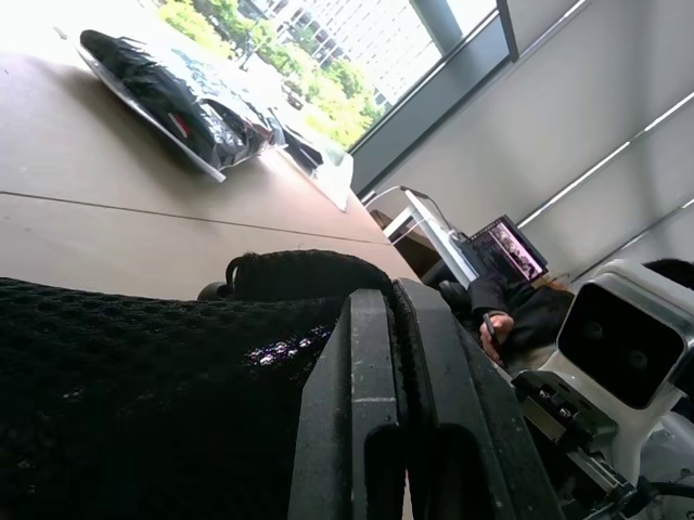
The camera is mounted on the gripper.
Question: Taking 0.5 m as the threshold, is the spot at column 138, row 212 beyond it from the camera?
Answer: No.

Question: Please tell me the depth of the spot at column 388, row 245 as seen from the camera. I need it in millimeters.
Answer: Roughly 742 mm.

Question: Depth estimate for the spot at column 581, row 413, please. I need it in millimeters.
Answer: Roughly 171 mm.

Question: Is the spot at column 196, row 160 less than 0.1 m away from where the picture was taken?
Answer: No.

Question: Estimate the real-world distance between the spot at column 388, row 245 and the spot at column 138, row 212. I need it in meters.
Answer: Roughly 0.506 m.

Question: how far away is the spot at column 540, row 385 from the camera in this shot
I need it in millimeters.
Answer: Roughly 178 mm.

